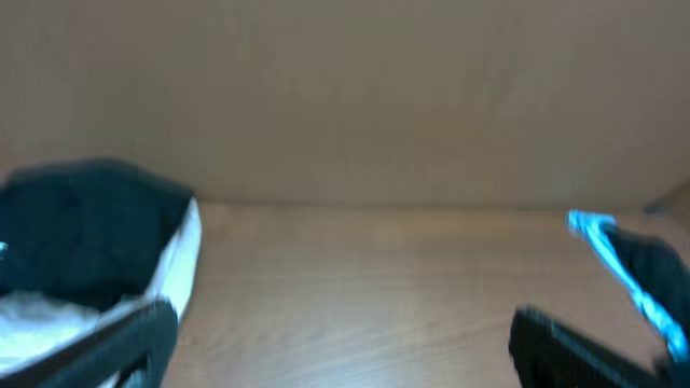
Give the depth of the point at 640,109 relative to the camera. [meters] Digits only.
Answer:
0.620
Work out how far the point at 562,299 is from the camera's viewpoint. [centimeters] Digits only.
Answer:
65.3
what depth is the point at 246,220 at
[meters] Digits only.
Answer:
0.643
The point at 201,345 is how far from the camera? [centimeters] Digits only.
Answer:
47.5
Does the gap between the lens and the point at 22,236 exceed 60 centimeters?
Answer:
no
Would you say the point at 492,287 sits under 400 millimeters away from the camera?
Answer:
no
